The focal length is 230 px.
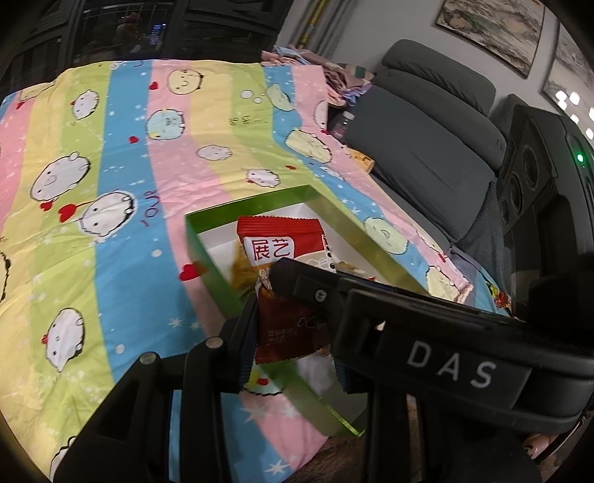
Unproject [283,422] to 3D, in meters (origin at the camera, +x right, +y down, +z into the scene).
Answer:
(-0.013, 0.173, 0.168)

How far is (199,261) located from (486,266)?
2.859ft

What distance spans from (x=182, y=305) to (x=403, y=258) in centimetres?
40.7

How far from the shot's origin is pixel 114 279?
0.678ft

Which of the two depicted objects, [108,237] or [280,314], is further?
[108,237]

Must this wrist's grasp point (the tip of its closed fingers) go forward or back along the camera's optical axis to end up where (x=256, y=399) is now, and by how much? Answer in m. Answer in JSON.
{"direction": "forward", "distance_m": 0.046}

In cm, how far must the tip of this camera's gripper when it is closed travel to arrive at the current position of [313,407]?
10.2

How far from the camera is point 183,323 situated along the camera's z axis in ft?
0.69

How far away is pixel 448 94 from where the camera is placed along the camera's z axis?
0.65m

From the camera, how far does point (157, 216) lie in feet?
0.97

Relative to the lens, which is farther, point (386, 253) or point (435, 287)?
point (435, 287)

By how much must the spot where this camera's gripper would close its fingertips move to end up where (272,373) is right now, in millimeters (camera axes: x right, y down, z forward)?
(-23, 87, 56)

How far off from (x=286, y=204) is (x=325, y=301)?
0.27 m

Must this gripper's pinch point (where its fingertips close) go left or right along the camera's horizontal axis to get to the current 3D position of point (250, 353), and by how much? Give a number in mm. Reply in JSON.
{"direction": "left", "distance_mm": 19}

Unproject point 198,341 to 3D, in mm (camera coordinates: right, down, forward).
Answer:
(-101, 101, 202)

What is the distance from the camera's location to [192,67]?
1.473 feet

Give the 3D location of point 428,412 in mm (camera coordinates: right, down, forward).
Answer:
(38, 49, 43)

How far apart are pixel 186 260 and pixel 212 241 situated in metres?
0.04

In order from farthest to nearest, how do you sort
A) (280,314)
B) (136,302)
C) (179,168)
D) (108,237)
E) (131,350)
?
(179,168)
(108,237)
(136,302)
(131,350)
(280,314)

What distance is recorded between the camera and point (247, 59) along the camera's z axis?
1.13 m

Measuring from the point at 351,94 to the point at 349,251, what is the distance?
705mm

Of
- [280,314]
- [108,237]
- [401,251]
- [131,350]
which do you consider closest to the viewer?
[280,314]

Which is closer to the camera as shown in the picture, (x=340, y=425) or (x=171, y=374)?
(x=171, y=374)

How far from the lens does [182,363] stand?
0.216ft

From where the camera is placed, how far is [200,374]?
0.189ft

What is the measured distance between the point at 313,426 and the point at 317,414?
0.04 metres

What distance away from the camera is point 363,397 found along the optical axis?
203 mm
